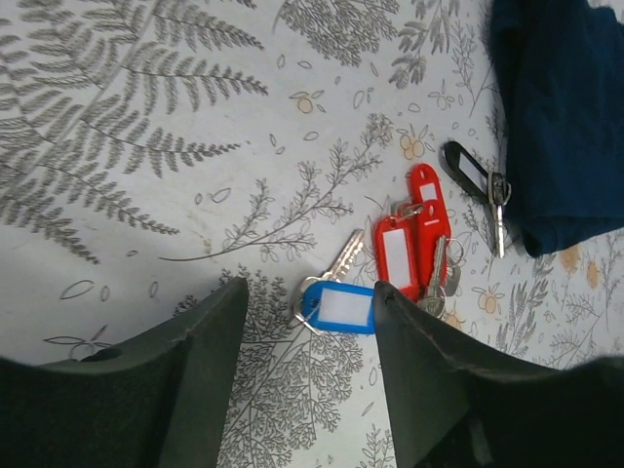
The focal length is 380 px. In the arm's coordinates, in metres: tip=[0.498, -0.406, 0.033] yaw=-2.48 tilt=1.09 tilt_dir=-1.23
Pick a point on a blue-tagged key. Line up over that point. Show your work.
Blue-tagged key: at (334, 306)
Spot straight below the gripper: (286, 286)
Offset right in the image ≈ 0.023 m
Offset up in the image ≈ -0.009 m
Image right, in the arm's axes = (cos(yaw), sin(yaw)) = (cos(-2.48), sin(-2.48)) = (-0.789, -0.614)
Image up, in the arm's axes = (-sin(yaw), cos(yaw)) = (0.614, -0.789)
Move = offset right × image right + offset up × image up = 0.023 × (-0.789, -0.614) + (-0.009) × (0.614, -0.789) = (-0.024, -0.007) m
Goal = tip + move = (0.498, -0.406) + (-0.024, -0.007) = (0.474, -0.413) m
Length of the move = √((-0.024)² + (-0.007)²) = 0.025 m
Lined up before moving (within 0.02 m)? 0.025 ≥ 0.02, so no
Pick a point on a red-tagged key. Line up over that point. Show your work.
Red-tagged key: at (395, 249)
Spot straight below the gripper: (286, 286)
Offset right in the image ≈ 0.059 m
Offset up in the image ≈ 0.019 m
Image right, in the arm's axes = (cos(yaw), sin(yaw)) = (cos(-2.48), sin(-2.48)) = (-0.789, -0.614)
Image up, in the arm's axes = (-sin(yaw), cos(yaw)) = (0.614, -0.789)
Move = offset right × image right + offset up × image up = 0.059 × (-0.789, -0.614) + 0.019 × (0.614, -0.789) = (-0.035, -0.051) m
Goal = tip + move = (0.498, -0.406) + (-0.035, -0.051) = (0.463, -0.457) m
Length of the move = √((-0.035)² + (-0.051)²) = 0.062 m
Lined up before moving (within 0.02 m)? 0.062 ≥ 0.02, so no
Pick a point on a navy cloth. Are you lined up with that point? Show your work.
Navy cloth: at (558, 49)
Spot straight below the gripper: (286, 286)
Offset right in the image ≈ 0.163 m
Offset up in the image ≈ 0.143 m
Image right, in the arm's axes = (cos(yaw), sin(yaw)) = (cos(-2.48), sin(-2.48)) = (-0.789, -0.614)
Image up, in the arm's axes = (-sin(yaw), cos(yaw)) = (0.614, -0.789)
Move = offset right × image right + offset up × image up = 0.163 × (-0.789, -0.614) + 0.143 × (0.614, -0.789) = (-0.041, -0.213) m
Goal = tip + move = (0.498, -0.406) + (-0.041, -0.213) = (0.457, -0.619) m
Length of the move = √((-0.041)² + (-0.213)²) = 0.217 m
Lined up (within 0.02 m)? 0.217 ≥ 0.02, so no
